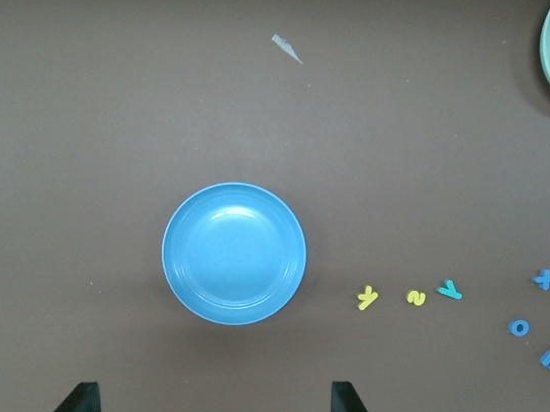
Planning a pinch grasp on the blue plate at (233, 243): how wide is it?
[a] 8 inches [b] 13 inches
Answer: a
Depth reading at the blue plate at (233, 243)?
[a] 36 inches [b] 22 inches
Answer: b
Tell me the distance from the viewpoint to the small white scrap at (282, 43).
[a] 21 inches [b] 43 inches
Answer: a
